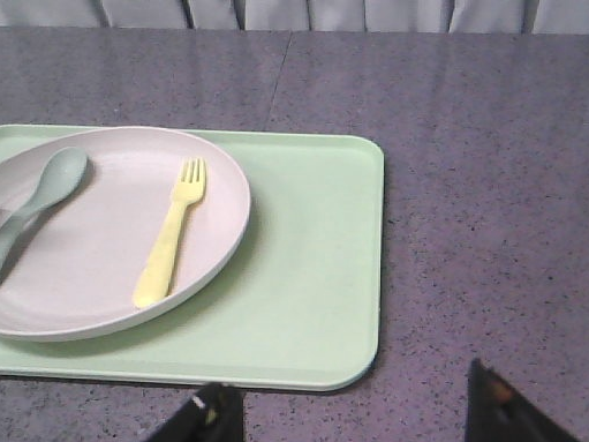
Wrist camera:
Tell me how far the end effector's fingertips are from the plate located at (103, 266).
0.340 meters.
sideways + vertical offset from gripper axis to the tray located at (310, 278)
0.026 meters to the left, then 0.079 meters down.
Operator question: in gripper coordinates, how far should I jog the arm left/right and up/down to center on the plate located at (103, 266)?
0.175 meters to the left, then 0.074 meters down.
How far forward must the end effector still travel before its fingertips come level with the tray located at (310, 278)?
0.272 meters.
